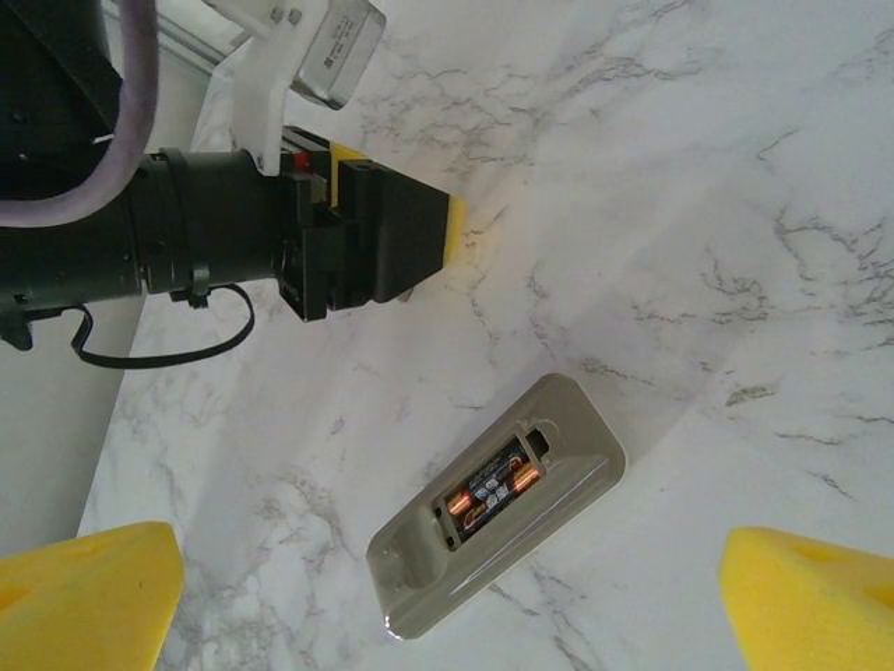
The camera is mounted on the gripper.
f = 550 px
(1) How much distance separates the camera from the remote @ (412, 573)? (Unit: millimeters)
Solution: Approx. 228 mm
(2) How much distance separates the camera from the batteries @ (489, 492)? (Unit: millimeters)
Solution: Approx. 214 mm
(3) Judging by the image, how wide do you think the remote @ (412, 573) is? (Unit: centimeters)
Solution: Approx. 4.8 cm
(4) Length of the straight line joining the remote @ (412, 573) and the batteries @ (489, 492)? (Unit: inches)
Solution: Approx. 2.0 in
